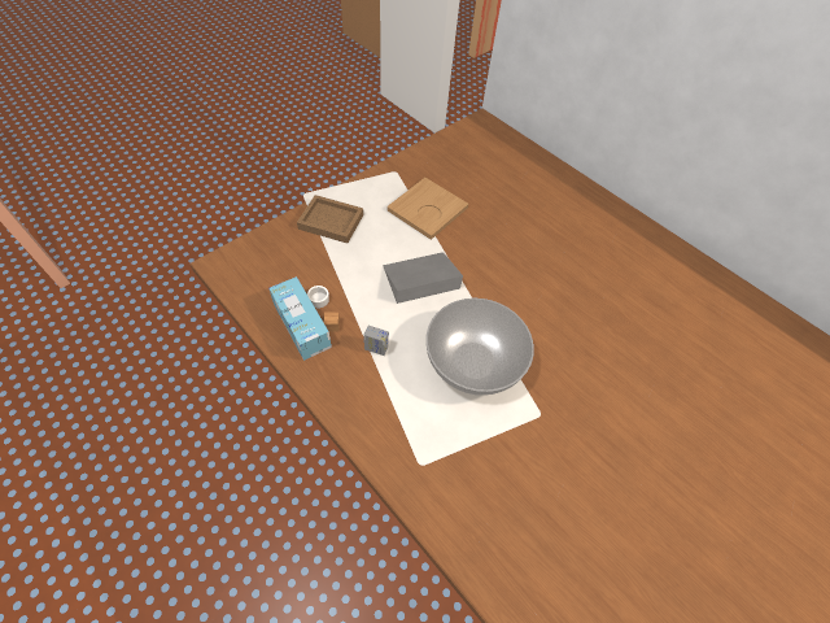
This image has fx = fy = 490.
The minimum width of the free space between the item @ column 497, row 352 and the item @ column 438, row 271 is 6.9 cm.
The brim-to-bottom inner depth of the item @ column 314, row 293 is 1.6 cm.
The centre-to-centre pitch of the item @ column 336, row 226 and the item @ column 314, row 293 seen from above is 19.8 cm.
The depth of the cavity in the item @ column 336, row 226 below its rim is 1.1 cm.
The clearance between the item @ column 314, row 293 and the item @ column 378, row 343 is 10.8 cm.
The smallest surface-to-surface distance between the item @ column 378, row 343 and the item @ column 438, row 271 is 9.1 cm.
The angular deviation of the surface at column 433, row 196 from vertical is 90°.
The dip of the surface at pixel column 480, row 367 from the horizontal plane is 0°.
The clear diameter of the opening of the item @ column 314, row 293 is 3.1 cm.
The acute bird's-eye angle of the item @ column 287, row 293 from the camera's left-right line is 59°.
